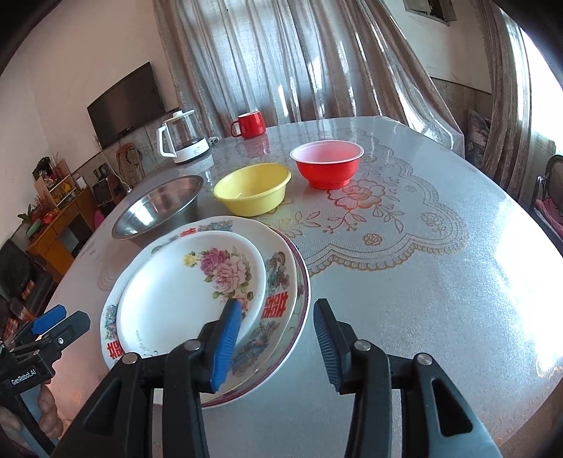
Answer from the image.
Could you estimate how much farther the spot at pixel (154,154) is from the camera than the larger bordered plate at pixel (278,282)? by 67.5 in
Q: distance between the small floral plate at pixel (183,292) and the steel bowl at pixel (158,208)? About 8.9 in apart.
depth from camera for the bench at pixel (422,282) It's roughly 6.6 in from the lens.
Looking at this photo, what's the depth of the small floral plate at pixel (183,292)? It's 7.9 in away.
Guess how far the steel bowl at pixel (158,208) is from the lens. Estimated at 13.8 in.
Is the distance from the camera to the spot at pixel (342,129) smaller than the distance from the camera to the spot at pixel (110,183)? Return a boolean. True
